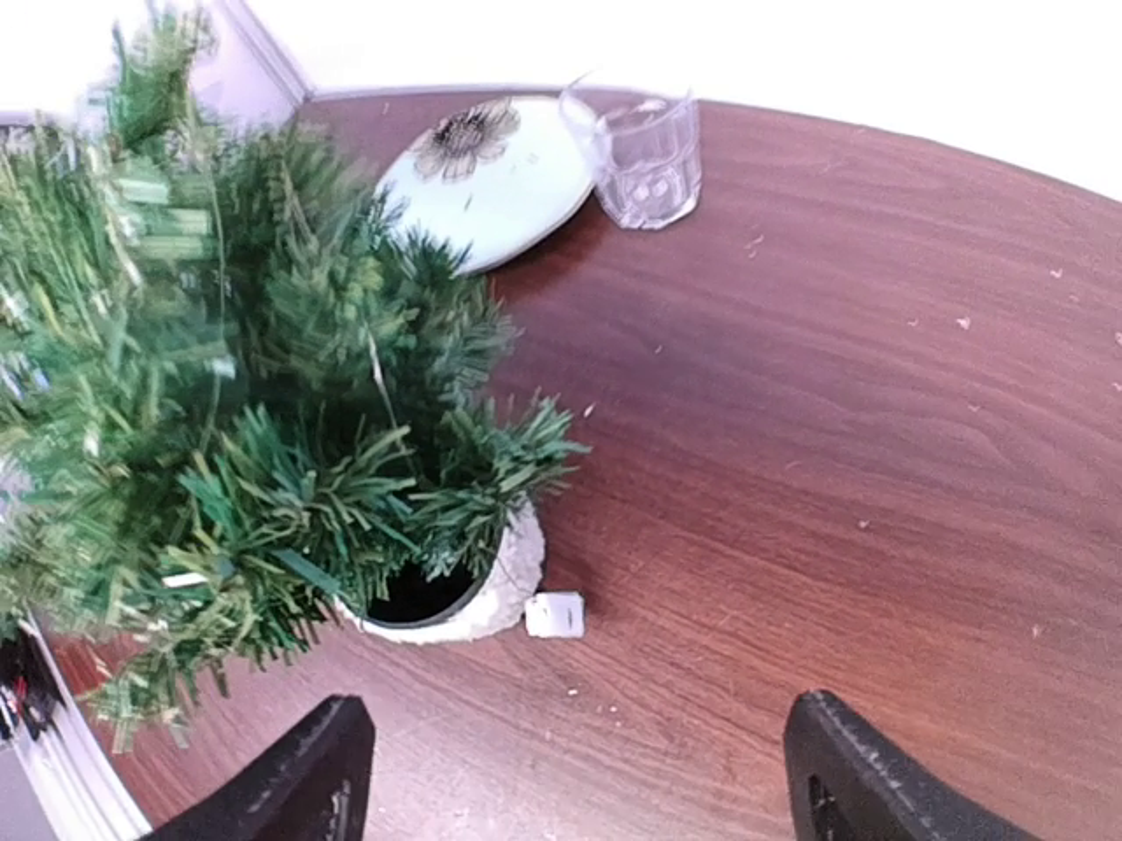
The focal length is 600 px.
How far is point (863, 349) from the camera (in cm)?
29.9
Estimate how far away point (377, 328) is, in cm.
13.0
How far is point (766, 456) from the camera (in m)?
0.291
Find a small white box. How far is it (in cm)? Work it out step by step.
Position in the image: (554, 614)
Endpoints: (526, 614), (582, 614)
Size in pixels = 582 - 526 = 56 px
Actual size: about 2.6 cm
Distance = focal length * actual size / size in pixels = 600 * 2.6 / 56 = 27.9 cm
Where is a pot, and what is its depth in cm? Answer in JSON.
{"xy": [488, 605], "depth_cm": 23.8}
